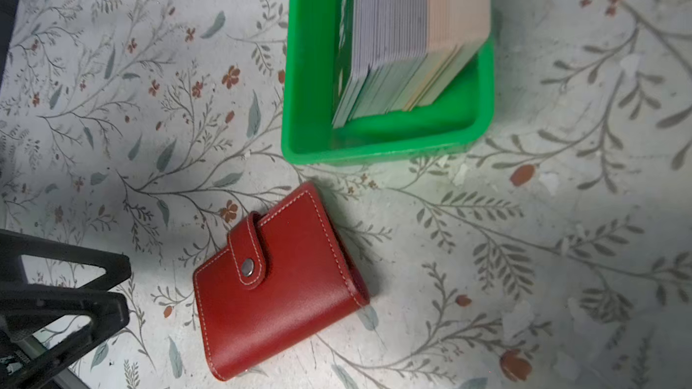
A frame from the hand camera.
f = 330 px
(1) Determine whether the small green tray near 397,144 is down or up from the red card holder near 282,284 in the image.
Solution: up
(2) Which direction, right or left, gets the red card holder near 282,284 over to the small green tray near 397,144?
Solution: right
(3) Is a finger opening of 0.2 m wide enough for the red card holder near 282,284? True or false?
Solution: true
